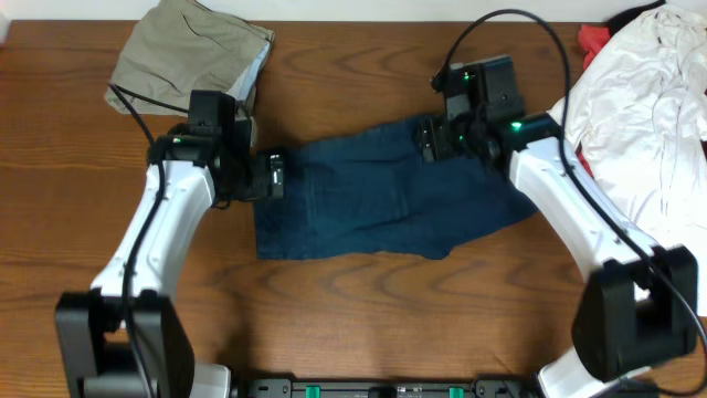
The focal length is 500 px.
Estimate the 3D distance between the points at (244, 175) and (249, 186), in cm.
2.9
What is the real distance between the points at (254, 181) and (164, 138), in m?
0.184
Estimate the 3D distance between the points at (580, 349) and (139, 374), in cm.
41.5
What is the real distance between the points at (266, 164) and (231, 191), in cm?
6.9
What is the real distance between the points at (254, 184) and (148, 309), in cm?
34.9
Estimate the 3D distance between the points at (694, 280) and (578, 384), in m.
0.206
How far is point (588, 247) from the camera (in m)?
0.475
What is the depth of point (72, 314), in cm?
41.3
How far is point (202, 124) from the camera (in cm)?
63.5
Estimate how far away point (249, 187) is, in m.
0.742
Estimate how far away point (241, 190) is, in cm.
72.9
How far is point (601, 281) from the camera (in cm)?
43.3
